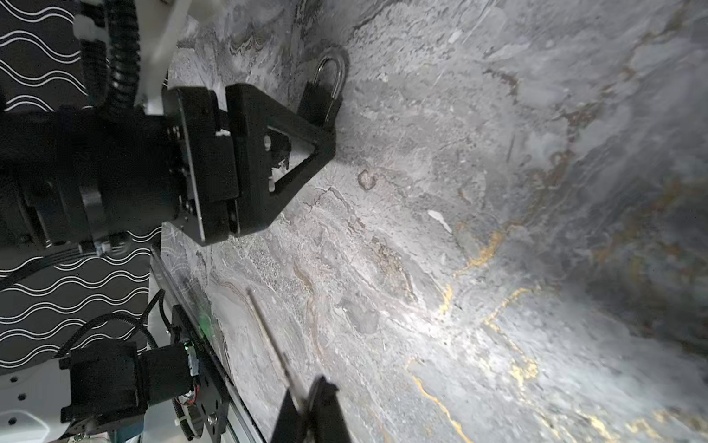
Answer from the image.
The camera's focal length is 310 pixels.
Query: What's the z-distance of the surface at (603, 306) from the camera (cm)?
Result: 11.9 cm
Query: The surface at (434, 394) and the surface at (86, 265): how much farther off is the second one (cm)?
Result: 35.0 cm
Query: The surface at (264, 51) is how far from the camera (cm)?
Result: 26.6 cm
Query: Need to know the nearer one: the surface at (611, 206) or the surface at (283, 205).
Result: the surface at (611, 206)
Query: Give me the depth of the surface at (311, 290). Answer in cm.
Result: 22.9 cm
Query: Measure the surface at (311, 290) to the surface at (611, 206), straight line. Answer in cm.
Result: 17.0 cm
